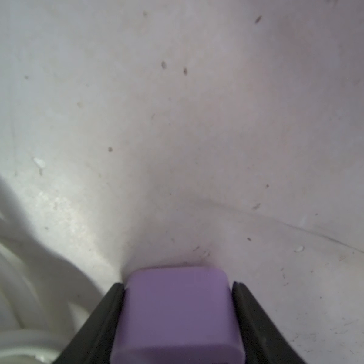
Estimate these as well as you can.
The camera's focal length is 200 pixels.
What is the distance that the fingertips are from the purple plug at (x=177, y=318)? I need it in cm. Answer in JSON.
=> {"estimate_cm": 1.9}
